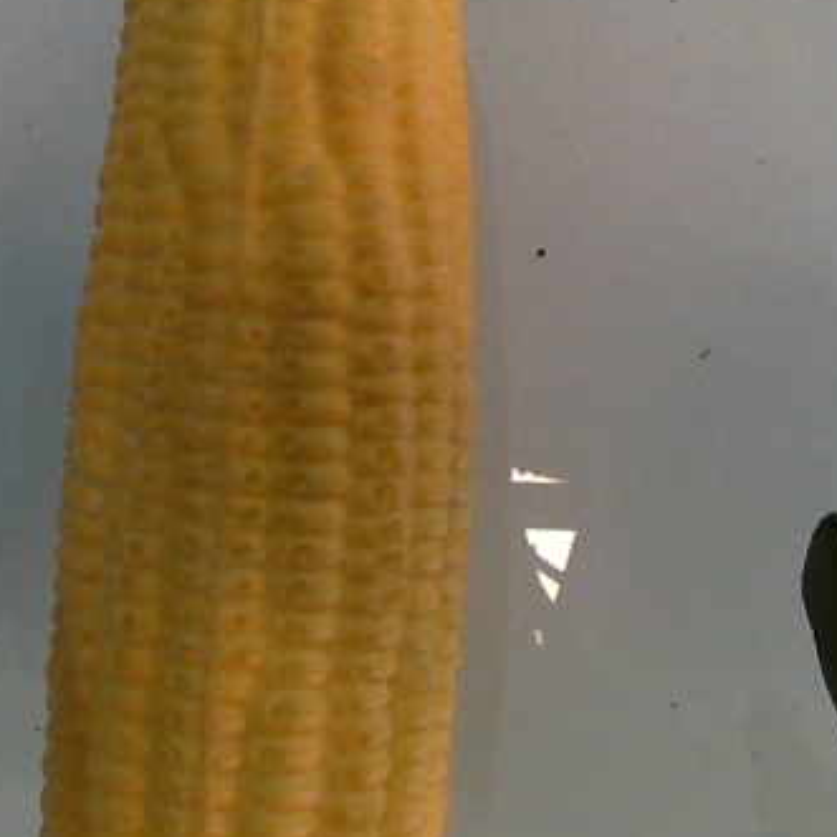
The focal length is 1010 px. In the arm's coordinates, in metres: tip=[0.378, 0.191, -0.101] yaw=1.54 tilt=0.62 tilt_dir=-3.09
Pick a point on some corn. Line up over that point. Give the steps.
Corn: at (284, 335)
Where the gripper would land: (384, 537)
Offset right in the image ≈ -0.011 m
Offset up in the image ≈ 0.022 m
Image right, in the arm's axes = (cos(yaw), sin(yaw)) = (cos(1.54), sin(1.54)) = (0.031, 1.000)
Image up, in the arm's axes = (-sin(yaw), cos(yaw)) = (-1.000, 0.031)
Move = offset right × image right + offset up × image up = -0.011 × (0.031, 1.000) + 0.022 × (-1.000, 0.031) = (-0.022, -0.010) m
New position = tip + move = (0.378, 0.191) + (-0.022, -0.010) = (0.356, 0.181) m
Distance to move = √((-0.022)² + (-0.010)²) = 0.024 m
Lined up already (within 0.02 m)? 0.024 ≥ 0.02, so no
